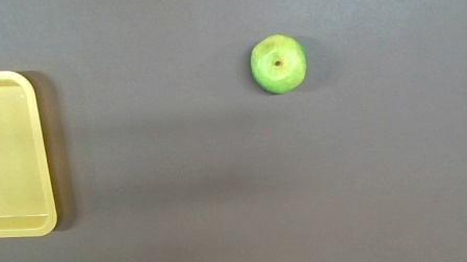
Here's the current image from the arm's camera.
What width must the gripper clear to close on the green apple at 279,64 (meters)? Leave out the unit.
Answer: 0.075
